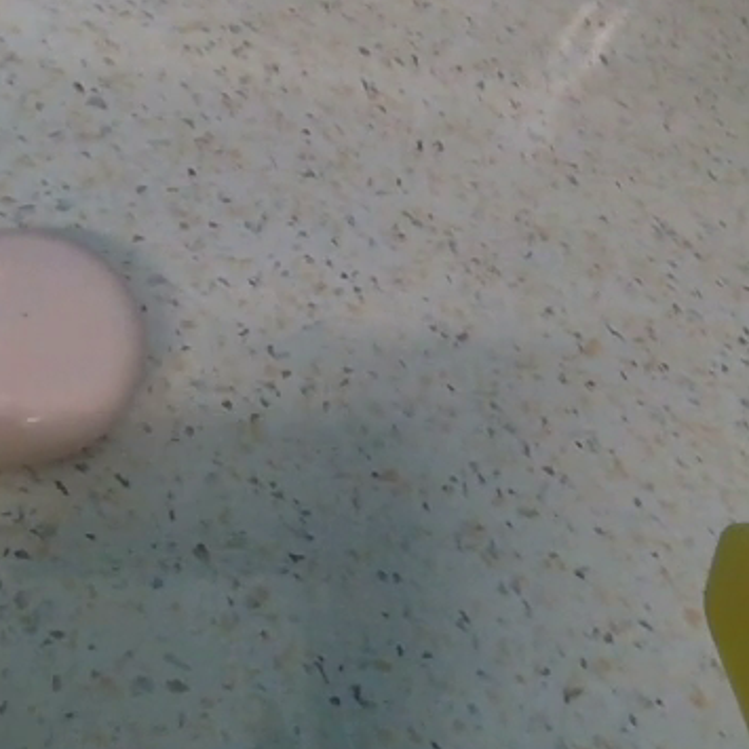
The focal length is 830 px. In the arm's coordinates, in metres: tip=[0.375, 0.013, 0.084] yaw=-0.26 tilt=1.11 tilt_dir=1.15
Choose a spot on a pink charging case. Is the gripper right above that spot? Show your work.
Pink charging case: pixel (15, 344)
Going straight down, the gripper lands at: (175, 676)
Gap right in the picture: about -0.038 m
Gap up in the picture: about 0.051 m
Picture right, in the arm's axes = (cos(yaw), sin(yaw)) = (cos(-0.26), sin(-0.26)) = (0.966, -0.257)
Picture up, in the arm's axes = (-sin(yaw), cos(yaw)) = (0.257, 0.966)
Move = gap right * picture right + gap up * picture up = -0.038 * (0.966, -0.257) + 0.051 * (0.257, 0.966) = (-0.024, 0.059) m
Target = tip + move = (0.375, 0.013) + (-0.024, 0.059) = (0.351, 0.072) m
Length of the move = sqrt((-0.024)^2 + 0.059^2) = 0.064 m
Lined up (within 0.02 m)? 0.064 >= 0.02, so no
